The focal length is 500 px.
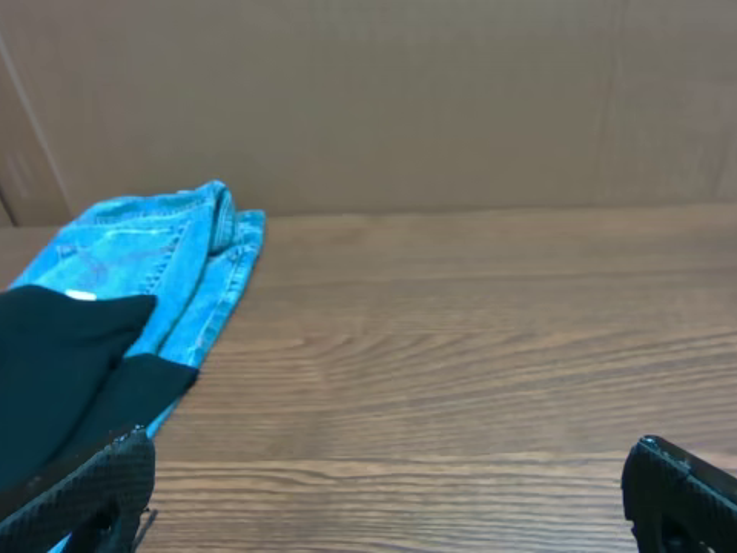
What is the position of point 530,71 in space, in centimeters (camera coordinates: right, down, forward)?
(17.4, -22.0, 52.6)

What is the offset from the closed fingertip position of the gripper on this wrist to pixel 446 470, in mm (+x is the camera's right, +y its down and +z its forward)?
(41, 79, 192)

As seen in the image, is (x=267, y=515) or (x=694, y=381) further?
(x=694, y=381)

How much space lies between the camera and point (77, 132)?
605mm

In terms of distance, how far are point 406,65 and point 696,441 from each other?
1.435 ft

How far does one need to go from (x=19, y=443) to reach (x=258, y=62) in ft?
1.372

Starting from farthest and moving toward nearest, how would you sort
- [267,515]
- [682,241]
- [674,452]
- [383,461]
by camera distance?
[682,241]
[383,461]
[267,515]
[674,452]

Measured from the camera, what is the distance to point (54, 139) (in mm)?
613

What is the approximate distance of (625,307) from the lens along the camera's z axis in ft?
1.342

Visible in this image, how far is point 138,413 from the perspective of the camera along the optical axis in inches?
13.34

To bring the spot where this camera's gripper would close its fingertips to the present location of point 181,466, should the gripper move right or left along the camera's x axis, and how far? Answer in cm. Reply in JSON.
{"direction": "left", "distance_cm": 11.6}

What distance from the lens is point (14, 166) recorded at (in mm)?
636

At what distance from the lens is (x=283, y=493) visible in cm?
28.3

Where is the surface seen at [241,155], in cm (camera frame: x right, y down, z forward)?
(-15.0, -14.4, 60.2)

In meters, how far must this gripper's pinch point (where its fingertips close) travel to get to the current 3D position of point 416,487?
0.203

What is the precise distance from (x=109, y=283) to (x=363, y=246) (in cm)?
24.6

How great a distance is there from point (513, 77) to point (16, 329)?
0.518 meters

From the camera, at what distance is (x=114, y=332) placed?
1.333ft

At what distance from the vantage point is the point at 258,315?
17.41 inches

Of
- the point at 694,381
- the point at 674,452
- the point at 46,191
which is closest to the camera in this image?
the point at 674,452

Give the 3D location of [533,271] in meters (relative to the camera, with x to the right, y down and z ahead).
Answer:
(0.159, -0.005, 0.473)

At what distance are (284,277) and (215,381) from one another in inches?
6.02

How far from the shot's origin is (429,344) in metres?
0.389

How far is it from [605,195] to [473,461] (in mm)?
431

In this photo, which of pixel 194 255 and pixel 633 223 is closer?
pixel 194 255

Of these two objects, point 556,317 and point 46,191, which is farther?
point 46,191

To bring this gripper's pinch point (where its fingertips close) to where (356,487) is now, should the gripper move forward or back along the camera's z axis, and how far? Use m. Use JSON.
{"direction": "forward", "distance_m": 0.187}
